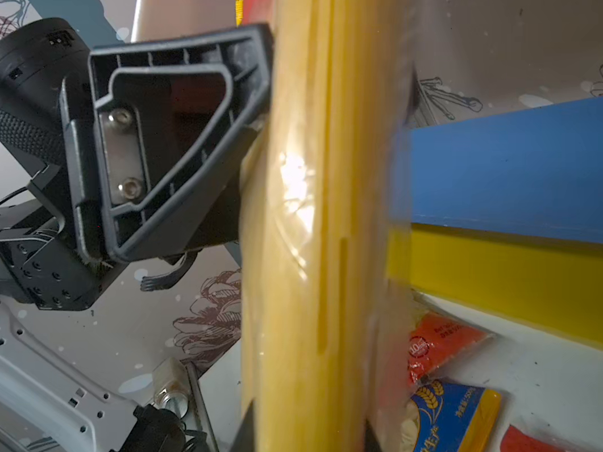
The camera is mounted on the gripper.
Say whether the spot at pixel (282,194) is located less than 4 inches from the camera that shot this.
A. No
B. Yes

B. Yes

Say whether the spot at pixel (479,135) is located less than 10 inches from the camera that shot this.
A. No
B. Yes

A. No

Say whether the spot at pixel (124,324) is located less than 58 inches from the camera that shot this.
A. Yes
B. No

A. Yes

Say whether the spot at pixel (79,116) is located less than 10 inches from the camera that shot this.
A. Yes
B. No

A. Yes

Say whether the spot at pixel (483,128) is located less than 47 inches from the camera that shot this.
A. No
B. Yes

B. Yes

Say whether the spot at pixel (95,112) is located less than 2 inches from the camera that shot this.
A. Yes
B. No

B. No

